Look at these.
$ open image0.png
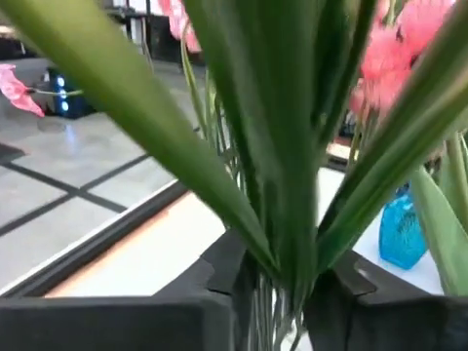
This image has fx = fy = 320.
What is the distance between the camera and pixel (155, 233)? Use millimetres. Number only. 452
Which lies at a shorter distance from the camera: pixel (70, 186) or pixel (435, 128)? pixel (435, 128)
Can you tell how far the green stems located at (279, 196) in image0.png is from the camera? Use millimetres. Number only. 68
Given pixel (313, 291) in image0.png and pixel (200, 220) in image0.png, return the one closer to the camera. pixel (313, 291) in image0.png
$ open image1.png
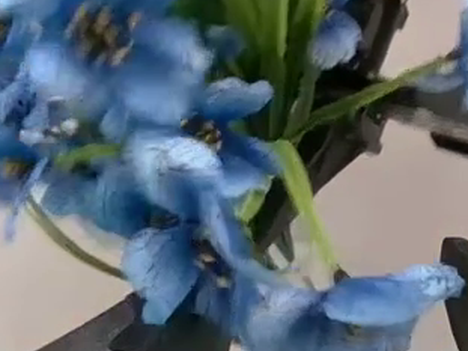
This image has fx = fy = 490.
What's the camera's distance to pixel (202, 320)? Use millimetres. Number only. 81
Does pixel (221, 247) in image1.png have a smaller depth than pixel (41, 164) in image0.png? Yes
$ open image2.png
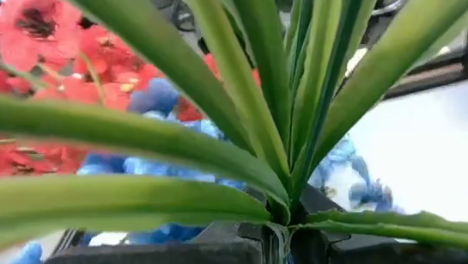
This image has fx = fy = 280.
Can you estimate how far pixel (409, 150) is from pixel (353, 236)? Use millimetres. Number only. 384
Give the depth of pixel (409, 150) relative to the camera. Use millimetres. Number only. 373
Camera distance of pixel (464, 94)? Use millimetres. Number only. 399
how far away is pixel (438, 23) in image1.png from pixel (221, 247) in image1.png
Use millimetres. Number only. 463
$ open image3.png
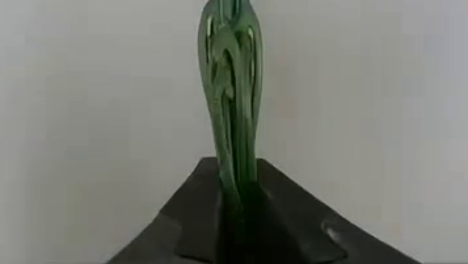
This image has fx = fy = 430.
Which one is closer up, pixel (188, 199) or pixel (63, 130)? pixel (188, 199)
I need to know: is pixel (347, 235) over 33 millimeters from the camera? Yes
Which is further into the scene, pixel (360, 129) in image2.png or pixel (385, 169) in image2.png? pixel (360, 129) in image2.png
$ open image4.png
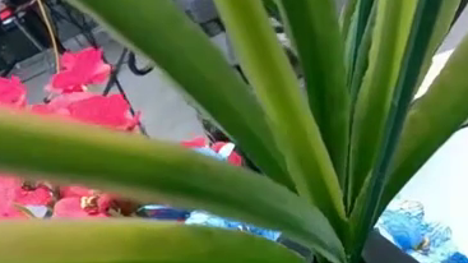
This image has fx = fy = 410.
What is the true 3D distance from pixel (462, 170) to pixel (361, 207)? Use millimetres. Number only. 432
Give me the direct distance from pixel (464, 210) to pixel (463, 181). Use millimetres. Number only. 39
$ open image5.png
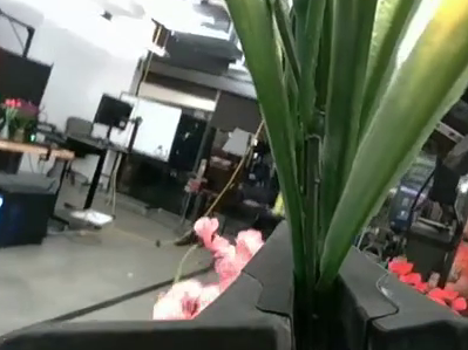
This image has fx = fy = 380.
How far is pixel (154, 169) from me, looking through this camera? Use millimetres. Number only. 5618
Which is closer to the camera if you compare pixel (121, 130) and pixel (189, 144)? pixel (121, 130)
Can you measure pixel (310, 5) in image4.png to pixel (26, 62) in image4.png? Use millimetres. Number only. 5399
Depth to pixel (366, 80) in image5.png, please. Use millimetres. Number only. 77
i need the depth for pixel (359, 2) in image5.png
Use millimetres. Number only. 73
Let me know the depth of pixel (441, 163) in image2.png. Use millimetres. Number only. 344
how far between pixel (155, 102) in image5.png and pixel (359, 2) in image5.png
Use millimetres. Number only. 5630
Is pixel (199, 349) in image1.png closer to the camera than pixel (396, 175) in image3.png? Yes
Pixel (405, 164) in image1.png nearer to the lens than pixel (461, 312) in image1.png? No
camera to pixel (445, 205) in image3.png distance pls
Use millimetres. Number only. 167
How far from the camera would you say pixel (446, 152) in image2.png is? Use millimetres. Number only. 350
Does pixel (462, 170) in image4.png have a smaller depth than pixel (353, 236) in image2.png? No
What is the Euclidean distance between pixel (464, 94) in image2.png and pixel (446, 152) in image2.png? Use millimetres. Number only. 118
